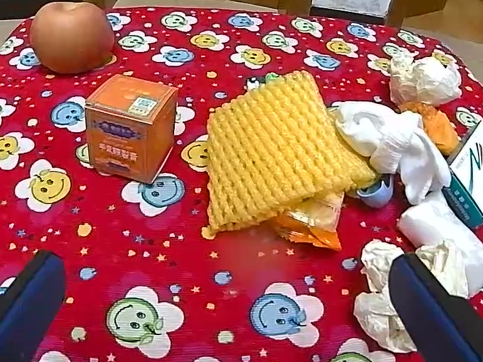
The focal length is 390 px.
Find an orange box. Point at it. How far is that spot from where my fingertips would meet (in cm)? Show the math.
Where the fingertips would meet: at (228, 244), depth ≈ 13.1 cm
Orange box: at (131, 126), depth ≈ 21.0 cm
Ahead = object depth - fingertip depth = 21.0 - 13.1 = 7.9 cm
Right of the fingertips ≈ -5.4 cm
Down from the fingertips ≈ -4.5 cm
Distance = sqrt(ahead^2 + right^2 + down^2) = sqrt(7.9^2 + (-5.4)^2 + (-4.5)^2) = 10.6 cm
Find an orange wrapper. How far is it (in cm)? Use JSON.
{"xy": [310, 218], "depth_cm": 20.7}
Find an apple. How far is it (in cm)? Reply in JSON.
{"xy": [72, 36], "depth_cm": 29.7}
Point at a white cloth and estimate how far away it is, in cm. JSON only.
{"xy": [391, 142], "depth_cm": 21.8}
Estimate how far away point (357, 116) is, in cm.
22.6
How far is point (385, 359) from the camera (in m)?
0.165
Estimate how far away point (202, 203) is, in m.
0.234
